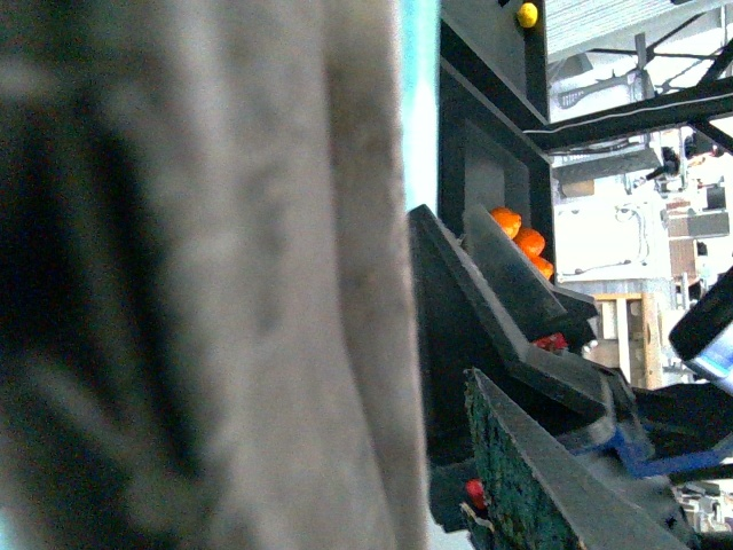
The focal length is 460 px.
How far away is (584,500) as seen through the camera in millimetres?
61

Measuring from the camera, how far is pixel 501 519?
83 millimetres

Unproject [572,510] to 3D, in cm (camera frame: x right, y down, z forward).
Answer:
(2.7, 3.0, 6.0)

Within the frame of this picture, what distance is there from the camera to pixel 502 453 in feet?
0.259

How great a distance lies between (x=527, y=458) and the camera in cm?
7.0

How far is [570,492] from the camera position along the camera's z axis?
6.3cm

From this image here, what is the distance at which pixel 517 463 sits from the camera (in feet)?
0.240

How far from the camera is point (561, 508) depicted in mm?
60

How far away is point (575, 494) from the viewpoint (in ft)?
0.205

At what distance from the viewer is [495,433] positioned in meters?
0.081

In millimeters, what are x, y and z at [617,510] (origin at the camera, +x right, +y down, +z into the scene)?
(33, 30, 59)
